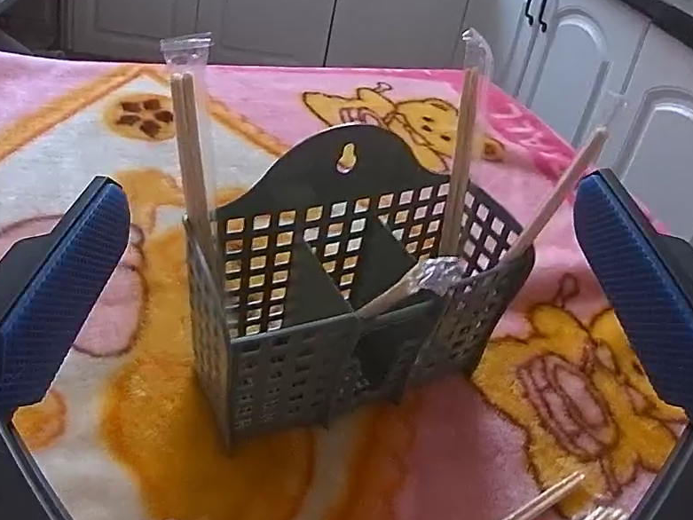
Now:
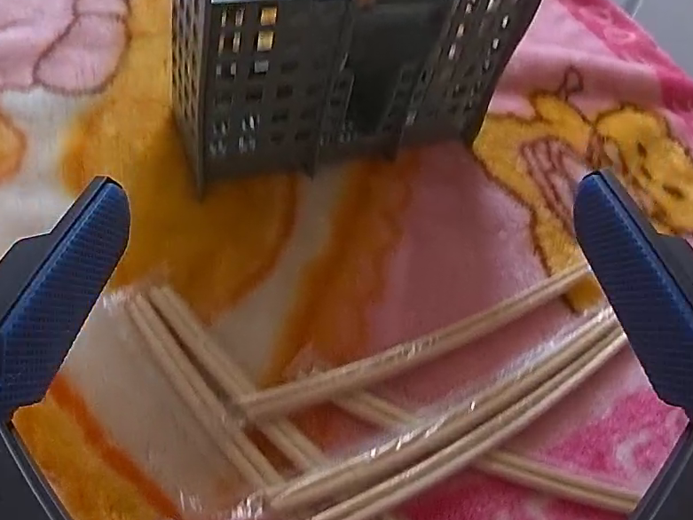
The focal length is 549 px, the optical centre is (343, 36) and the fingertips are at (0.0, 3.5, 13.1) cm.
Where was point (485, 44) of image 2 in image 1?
[483, 301]
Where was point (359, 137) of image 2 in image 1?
[368, 393]
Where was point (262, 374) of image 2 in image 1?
out of view
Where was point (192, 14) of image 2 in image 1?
[210, 313]
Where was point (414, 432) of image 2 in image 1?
out of view
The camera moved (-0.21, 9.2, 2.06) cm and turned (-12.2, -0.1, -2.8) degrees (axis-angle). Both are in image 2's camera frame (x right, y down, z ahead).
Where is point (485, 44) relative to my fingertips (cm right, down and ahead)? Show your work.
In image 1: (483, 301)
Lens distortion: too large to triangulate
Estimated depth ~ 28.1 cm
Right of the camera ~ 7.5 cm
Down from the camera ~ 0.5 cm
From the fingertips = (right, down, depth) - fingertips = (7.5, 0.5, 28.1) - (0.0, 3.5, 13.1) = (7.5, -3.0, 15.0) cm
Between the fingers? no
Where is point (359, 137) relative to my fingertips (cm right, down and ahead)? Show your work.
In image 1: (368, 393)
Lens distortion: too large to triangulate
Estimated depth ~ 28.2 cm
Right of the camera = (x - centre x) * depth / focal length = (359 - 343) * 28.2 / 549 = 0.8 cm
Down from the camera = (y - centre y) * depth / focal length = (137 - 36) * 28.2 / 549 = 5.2 cm
From the fingertips = (right, down, depth) - fingertips = (0.8, 5.2, 28.2) - (0.0, 3.5, 13.1) = (0.8, 1.7, 15.1) cm
Between the fingers? no
